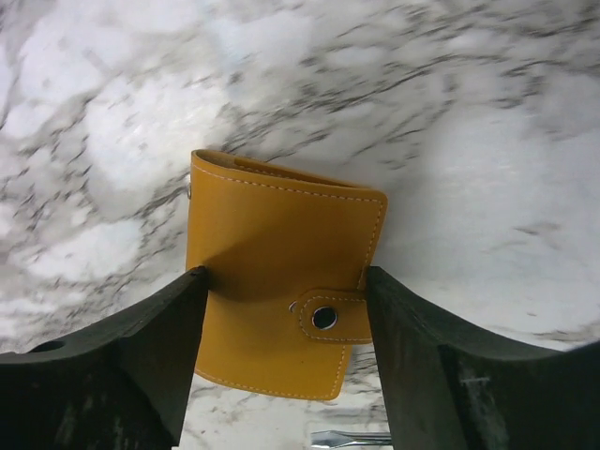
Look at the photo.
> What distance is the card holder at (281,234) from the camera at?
13.3 cm
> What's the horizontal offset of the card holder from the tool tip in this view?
0.2 cm left
